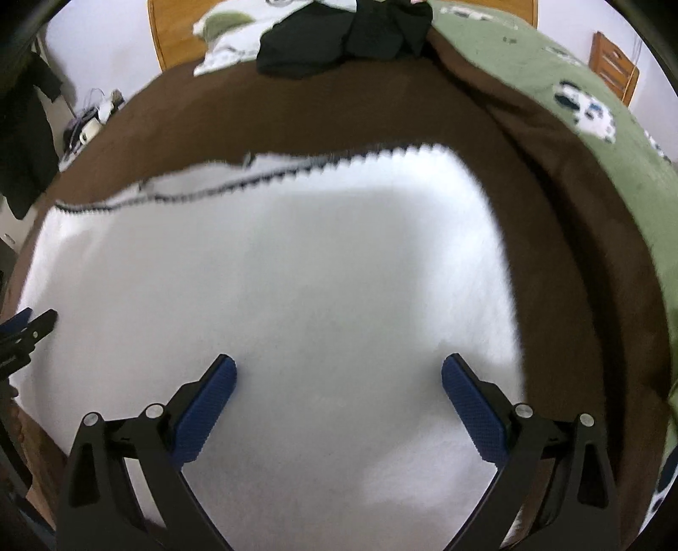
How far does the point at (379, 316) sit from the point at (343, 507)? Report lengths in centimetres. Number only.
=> 11.4
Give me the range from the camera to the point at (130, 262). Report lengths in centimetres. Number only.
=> 17.8
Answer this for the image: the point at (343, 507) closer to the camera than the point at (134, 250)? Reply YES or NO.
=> YES
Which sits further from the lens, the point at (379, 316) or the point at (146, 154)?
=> point at (146, 154)
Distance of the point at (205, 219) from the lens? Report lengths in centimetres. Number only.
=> 18.8
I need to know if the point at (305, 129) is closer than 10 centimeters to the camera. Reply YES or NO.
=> NO
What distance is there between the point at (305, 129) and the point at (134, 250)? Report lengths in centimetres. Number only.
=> 22.6
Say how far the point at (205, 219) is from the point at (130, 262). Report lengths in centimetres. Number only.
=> 8.5
